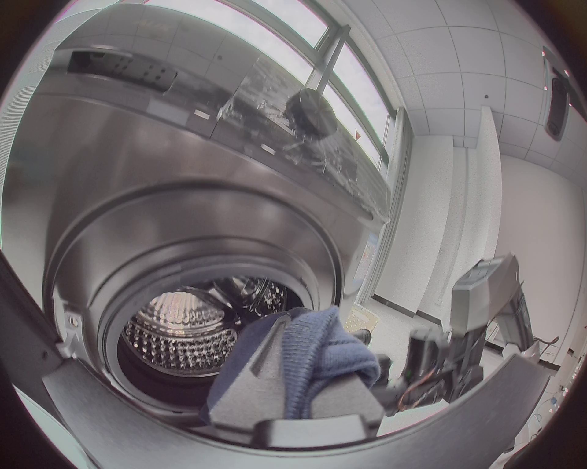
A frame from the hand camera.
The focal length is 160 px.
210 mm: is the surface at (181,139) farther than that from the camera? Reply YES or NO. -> NO
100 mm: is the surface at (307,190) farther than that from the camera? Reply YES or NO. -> YES
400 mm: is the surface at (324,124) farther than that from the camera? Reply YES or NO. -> NO
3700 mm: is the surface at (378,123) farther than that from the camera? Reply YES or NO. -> NO
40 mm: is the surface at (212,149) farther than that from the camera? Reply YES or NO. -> YES
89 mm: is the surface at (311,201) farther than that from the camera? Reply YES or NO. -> YES
